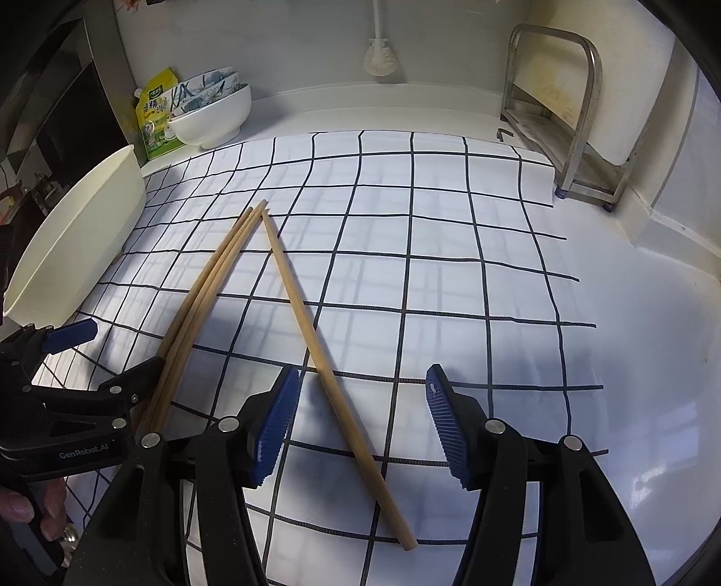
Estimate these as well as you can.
distance from camera to the single splayed chopstick seen at (315,342) in millimetres? -> It's about 143 millimetres away.
Need to know the nearer one: point (183,243) or point (183,416). -> That's point (183,416).
how far between point (476,208) and point (344,233)
Report lengths in millimetres. -> Looks like 103 millimetres.
Depth of point (392,481) from the viewer in millimetres? -> It's 104 millimetres away.
So how far away from us is point (479,268) in this picture in millimetres? -> About 159 millimetres.
